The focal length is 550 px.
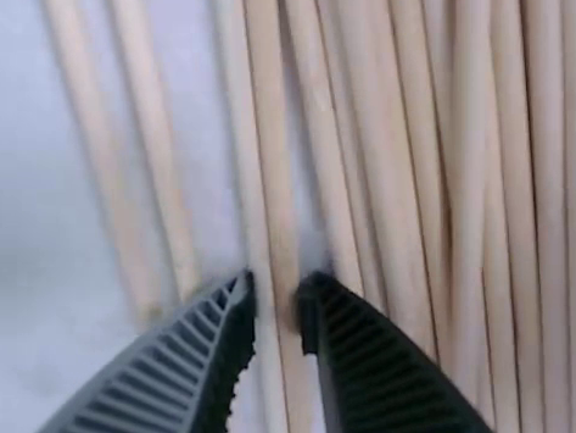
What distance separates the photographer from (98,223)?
0.124 m

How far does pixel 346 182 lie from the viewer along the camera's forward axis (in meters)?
0.120

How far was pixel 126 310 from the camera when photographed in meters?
0.132

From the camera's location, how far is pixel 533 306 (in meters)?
0.126

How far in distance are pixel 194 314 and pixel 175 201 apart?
0.025m

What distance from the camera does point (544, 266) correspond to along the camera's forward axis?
0.122 m

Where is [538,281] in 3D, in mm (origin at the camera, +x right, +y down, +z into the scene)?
(56, 14, 125)

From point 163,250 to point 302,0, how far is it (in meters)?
0.062

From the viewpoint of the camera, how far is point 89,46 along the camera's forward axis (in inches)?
4.29

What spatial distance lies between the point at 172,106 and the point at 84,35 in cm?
2.1

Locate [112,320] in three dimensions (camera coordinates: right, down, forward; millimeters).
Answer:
(-42, 24, 132)

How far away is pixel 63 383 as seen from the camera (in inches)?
5.47

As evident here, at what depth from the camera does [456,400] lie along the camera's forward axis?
89 mm

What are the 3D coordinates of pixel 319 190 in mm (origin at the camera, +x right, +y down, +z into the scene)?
(7, -6, 120)

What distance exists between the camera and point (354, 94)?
11.1cm

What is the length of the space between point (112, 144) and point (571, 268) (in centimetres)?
10.3

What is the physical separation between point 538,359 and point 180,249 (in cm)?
8.8

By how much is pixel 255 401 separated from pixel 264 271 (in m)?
0.035
